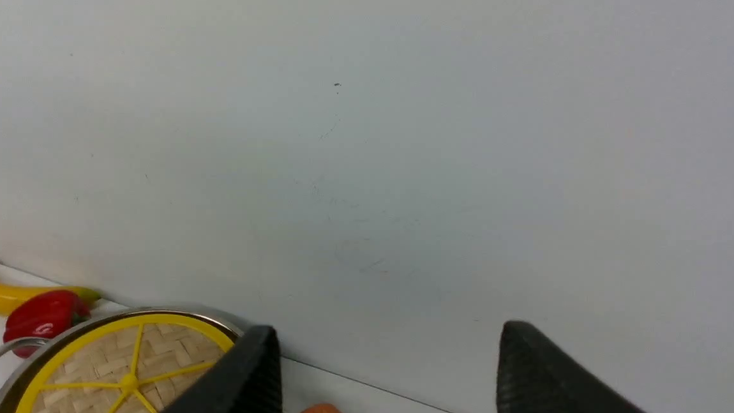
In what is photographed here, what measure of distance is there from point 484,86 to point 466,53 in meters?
0.030

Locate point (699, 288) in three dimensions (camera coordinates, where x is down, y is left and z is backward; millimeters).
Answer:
(71, -289, -504)

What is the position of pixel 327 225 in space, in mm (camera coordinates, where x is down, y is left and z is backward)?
(20, 40, -595)

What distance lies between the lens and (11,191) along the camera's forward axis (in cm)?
72.1

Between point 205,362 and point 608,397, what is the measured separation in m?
0.579

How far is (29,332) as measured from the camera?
664 millimetres

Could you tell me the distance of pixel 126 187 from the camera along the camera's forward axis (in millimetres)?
652

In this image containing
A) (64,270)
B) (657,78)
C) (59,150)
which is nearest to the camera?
(657,78)

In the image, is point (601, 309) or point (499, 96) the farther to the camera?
point (601, 309)

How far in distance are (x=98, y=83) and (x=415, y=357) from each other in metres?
0.448

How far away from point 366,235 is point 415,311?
0.364ft

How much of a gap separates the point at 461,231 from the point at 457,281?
6.5 centimetres

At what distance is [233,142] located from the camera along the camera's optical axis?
56.5 cm

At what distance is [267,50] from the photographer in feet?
1.613

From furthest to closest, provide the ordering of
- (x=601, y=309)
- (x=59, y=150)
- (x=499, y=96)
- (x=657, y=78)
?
(x=59, y=150), (x=601, y=309), (x=499, y=96), (x=657, y=78)

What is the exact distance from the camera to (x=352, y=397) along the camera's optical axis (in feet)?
2.335

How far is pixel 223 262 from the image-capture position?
2.228ft

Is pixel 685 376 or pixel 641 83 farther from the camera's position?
pixel 685 376

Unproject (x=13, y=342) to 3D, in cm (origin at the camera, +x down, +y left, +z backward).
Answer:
(14.9, 38.7, -63.7)

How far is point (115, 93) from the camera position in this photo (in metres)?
0.574

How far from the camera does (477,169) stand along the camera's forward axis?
0.501 m

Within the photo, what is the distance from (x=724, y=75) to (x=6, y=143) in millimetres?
710

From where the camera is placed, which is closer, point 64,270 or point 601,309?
point 601,309
